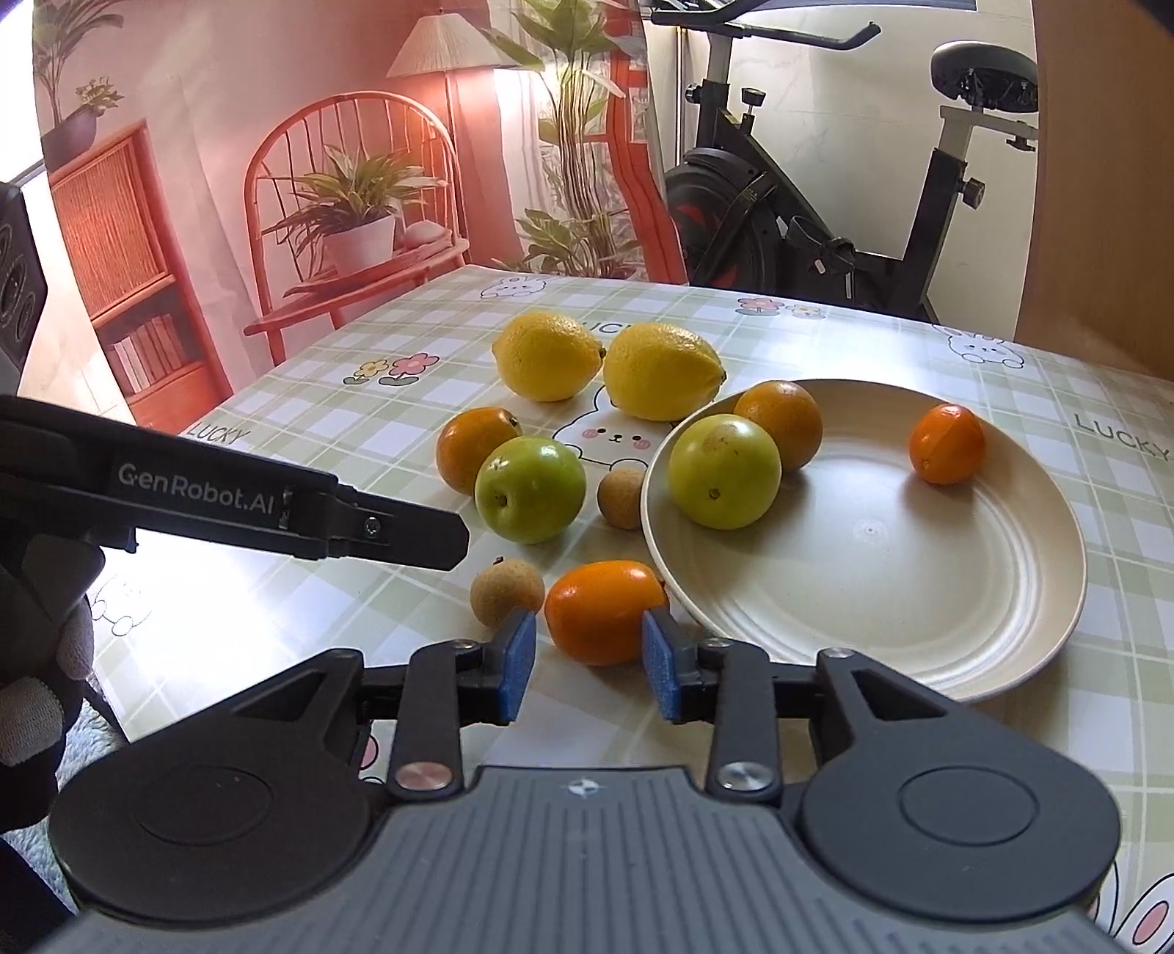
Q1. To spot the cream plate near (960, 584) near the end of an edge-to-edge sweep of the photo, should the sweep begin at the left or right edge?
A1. Left

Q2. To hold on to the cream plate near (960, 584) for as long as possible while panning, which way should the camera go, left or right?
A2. Right

